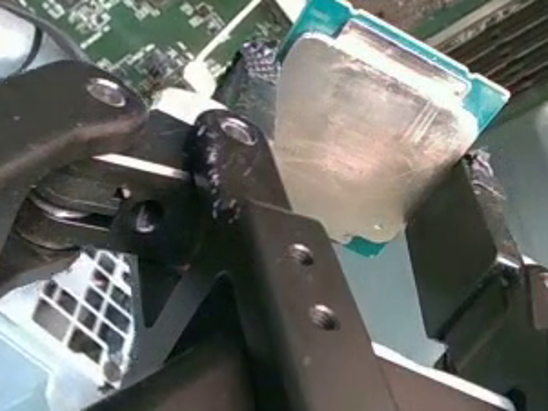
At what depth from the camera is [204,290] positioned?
9.5 centimetres

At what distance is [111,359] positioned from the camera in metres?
0.35

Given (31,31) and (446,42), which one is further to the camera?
(31,31)

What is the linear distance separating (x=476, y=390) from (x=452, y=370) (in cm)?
2.9

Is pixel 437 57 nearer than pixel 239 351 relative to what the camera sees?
No

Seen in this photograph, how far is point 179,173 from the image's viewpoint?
0.11 m

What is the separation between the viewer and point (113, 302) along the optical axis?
0.37 m

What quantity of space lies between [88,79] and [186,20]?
8.55 inches

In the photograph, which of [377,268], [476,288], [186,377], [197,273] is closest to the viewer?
[186,377]

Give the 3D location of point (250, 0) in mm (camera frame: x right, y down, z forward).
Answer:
(-10, -87, 306)

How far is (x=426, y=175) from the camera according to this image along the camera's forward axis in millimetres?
150

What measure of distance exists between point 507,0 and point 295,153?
0.625 ft

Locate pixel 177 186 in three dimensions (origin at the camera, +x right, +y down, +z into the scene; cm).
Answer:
(-1.4, -0.3, 10.8)

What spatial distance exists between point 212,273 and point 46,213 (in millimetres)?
25

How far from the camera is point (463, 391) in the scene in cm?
8.9

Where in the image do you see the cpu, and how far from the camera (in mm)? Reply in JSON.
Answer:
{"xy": [368, 122], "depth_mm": 143}

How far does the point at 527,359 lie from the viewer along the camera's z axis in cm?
10.0

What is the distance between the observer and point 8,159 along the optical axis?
0.08 metres
